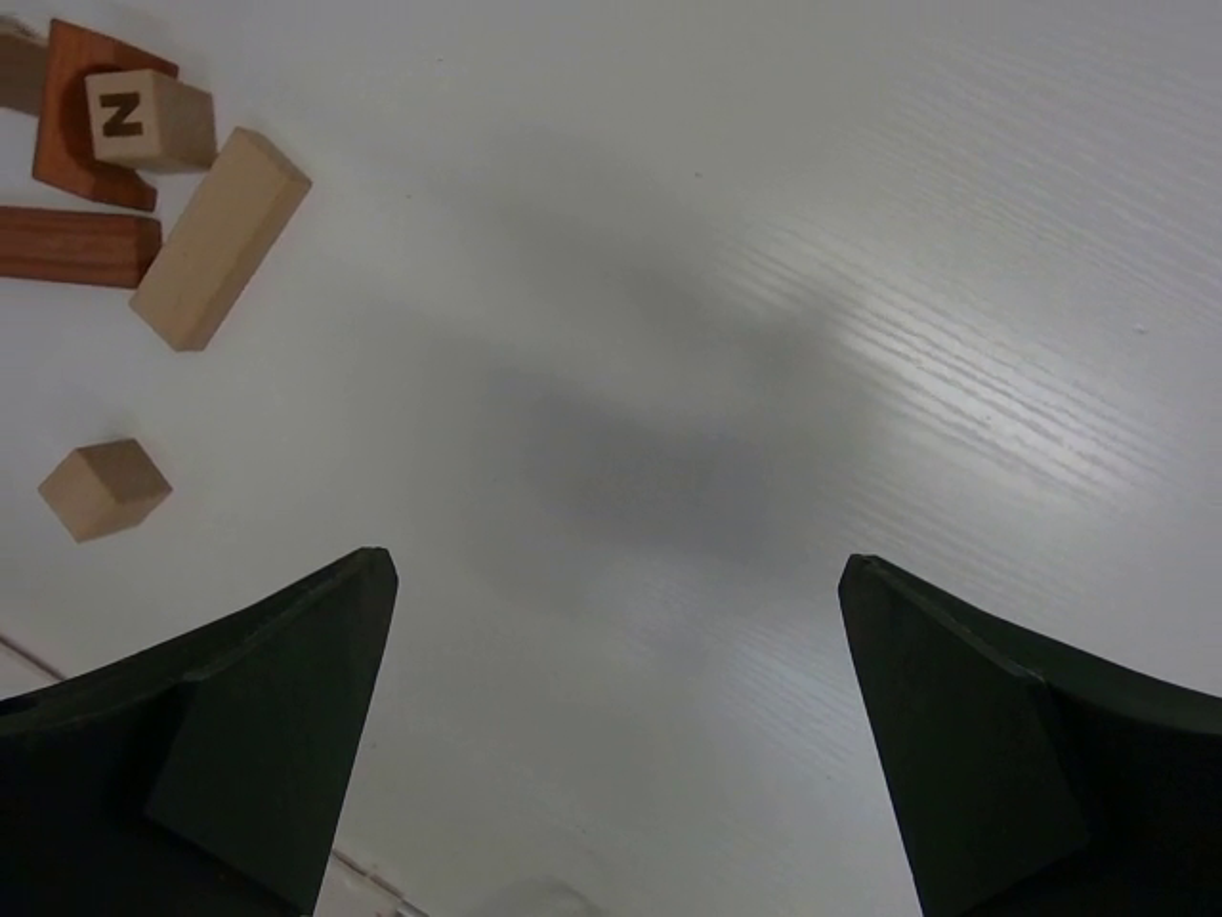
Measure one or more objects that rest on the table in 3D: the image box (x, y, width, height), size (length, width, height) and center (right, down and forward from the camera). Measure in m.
- reddish brown wooden block: [32, 19, 146, 191], [0.059, 0.042, 0.029], [-0.192, -0.130, 0.296] m

